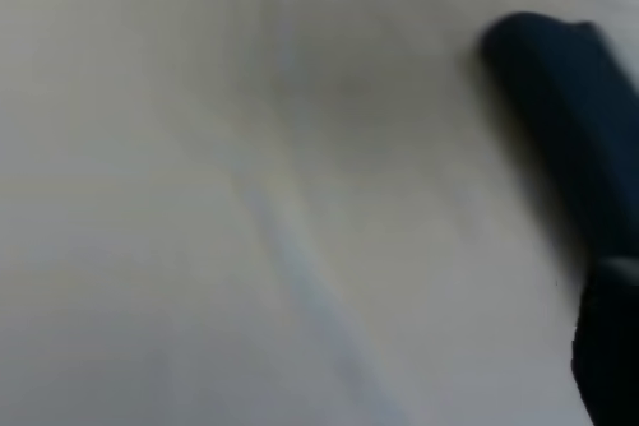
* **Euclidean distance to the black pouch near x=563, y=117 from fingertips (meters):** 0.329
